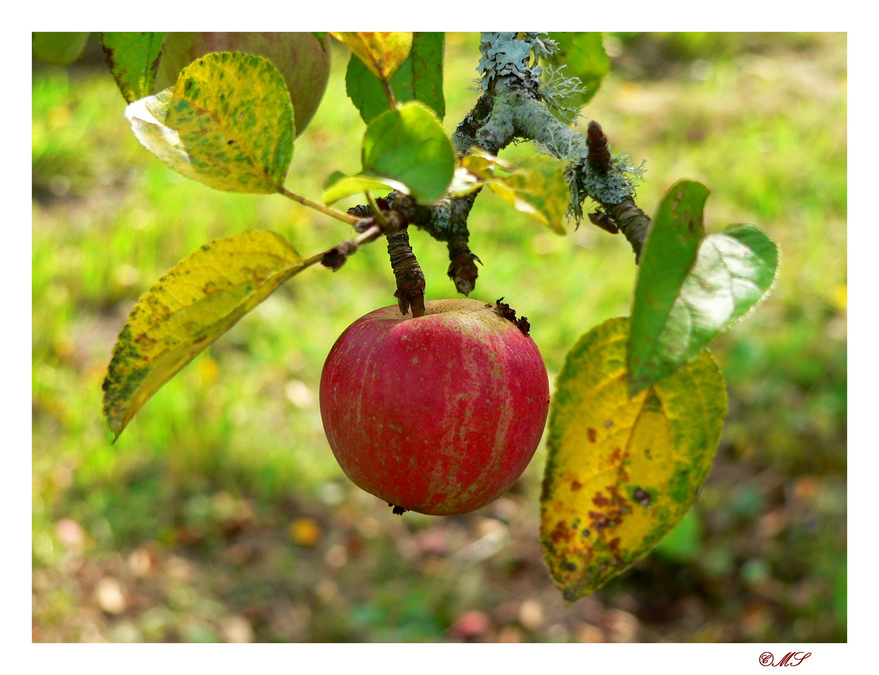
Question: What's the depth to the red apple located at (434, 405)?
Answer: ~38.2 centimeters

Question: Can u tell how long the yellowing leaf with spots located at (622, 458) is
Answer: ~8.5 centimeters

Question: Tell me how wide the yellowing leaf with spots located at (622, 458) is.
Answer: ~4.7 centimeters

Question: how far apart the red apple located at (434, 405) and the yellowing leaf with spots located at (622, 458)
Answer: ~5.9 centimeters

Question: Please report the distance between the lens and the yellowing leaf with spots located at (622, 458).
Answer: ~37.7 centimeters

Question: Any idea how wide the red apple located at (434, 405) is?
Answer: ~7.0 centimeters

